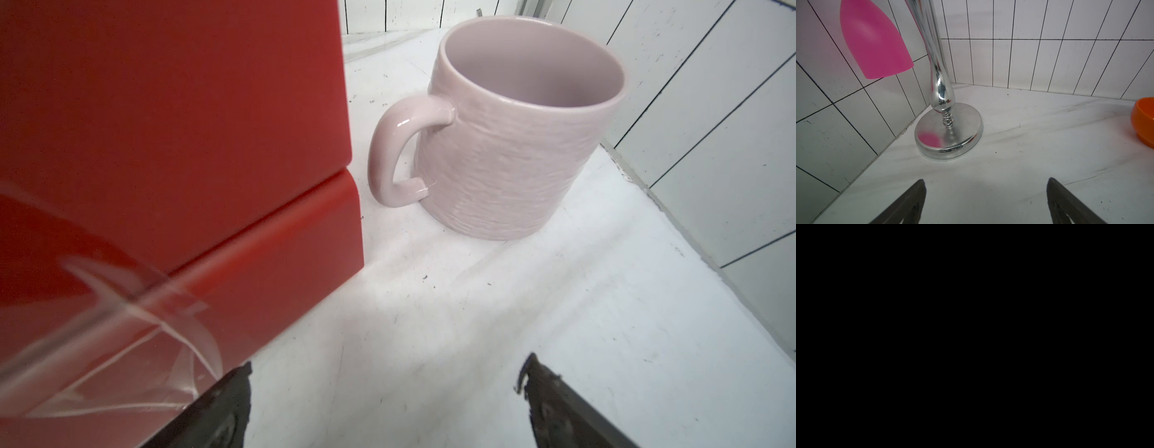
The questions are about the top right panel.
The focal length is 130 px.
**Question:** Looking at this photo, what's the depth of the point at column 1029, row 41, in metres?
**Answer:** 0.362 m.

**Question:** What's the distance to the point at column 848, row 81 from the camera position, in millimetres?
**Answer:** 226 mm.

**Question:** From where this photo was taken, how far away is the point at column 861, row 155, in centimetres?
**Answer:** 25.7 cm.

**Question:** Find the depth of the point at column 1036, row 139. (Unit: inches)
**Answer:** 10.3 in.

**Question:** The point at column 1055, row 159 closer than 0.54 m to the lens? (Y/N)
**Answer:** Y.

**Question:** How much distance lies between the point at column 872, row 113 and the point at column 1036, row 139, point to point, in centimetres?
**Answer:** 35.0 cm.

